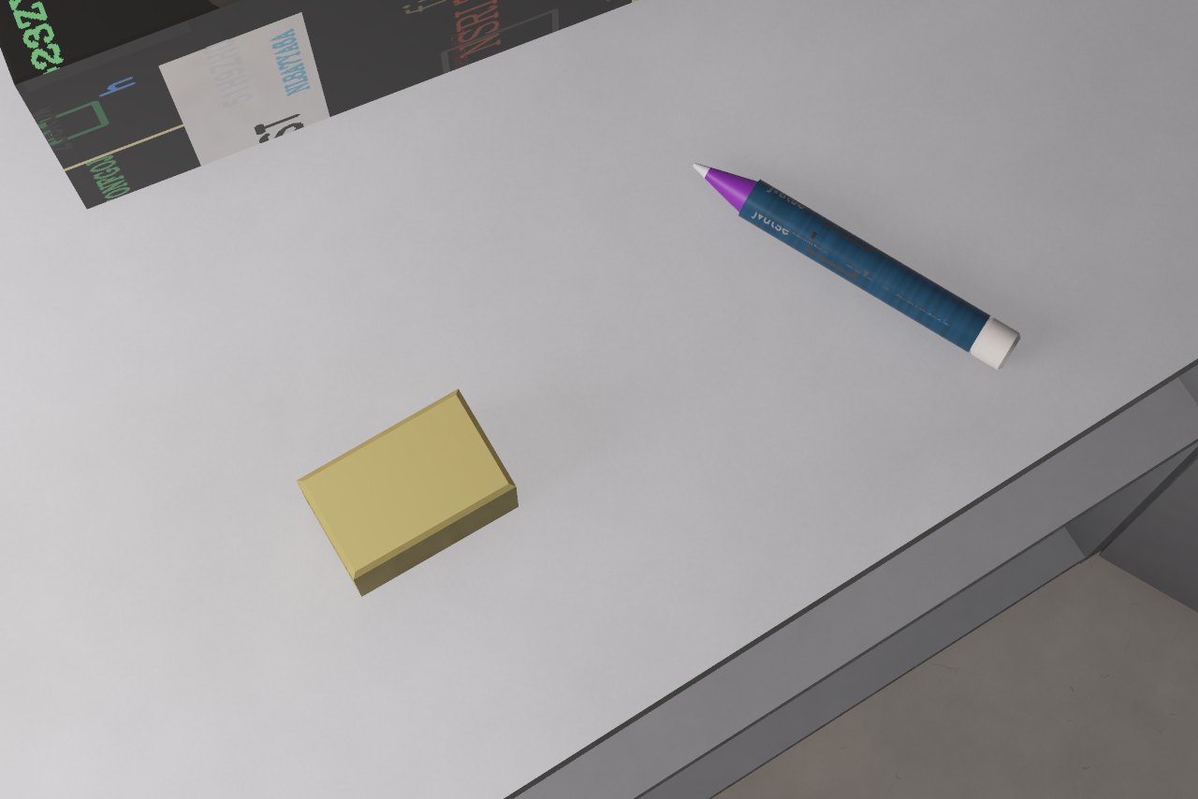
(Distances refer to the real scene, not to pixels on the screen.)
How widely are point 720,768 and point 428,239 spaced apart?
21.72 inches

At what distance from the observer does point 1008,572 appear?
50.49 inches

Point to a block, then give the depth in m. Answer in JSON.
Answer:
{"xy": [410, 492], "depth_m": 0.713}

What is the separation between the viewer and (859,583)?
1.010 meters

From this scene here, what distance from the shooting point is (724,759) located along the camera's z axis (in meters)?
1.264

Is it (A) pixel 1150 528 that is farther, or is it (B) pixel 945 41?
(A) pixel 1150 528

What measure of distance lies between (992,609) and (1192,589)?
8.5cm

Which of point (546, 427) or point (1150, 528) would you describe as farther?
point (1150, 528)

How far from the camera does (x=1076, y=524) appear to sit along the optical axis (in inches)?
49.81

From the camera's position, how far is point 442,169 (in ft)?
2.496

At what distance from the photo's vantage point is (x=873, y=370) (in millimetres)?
750

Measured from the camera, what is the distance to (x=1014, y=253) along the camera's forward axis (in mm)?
757

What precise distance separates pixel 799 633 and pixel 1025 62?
0.961 ft

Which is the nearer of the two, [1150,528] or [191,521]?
[191,521]

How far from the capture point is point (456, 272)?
0.755m

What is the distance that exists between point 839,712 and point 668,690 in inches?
21.53

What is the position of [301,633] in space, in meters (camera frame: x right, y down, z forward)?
(-0.073, 0.058, 0.735)

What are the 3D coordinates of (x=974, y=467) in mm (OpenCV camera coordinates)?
(94, 17, 745)
